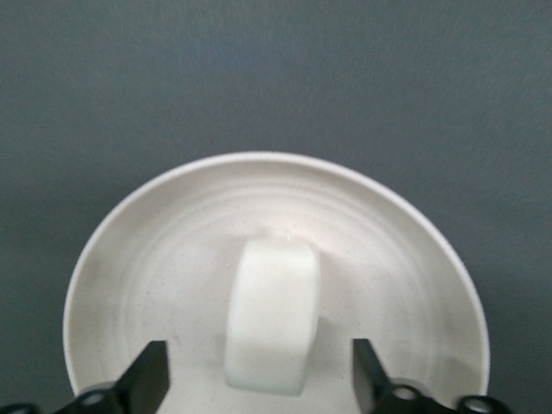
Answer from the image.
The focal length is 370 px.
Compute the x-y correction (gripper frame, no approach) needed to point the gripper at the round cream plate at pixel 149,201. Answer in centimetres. It's 5.1 cm to the left and 7.5 cm up.
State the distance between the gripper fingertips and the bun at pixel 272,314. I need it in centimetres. approx 2.8 cm
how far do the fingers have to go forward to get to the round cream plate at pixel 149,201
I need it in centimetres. Approximately 0.7 cm.
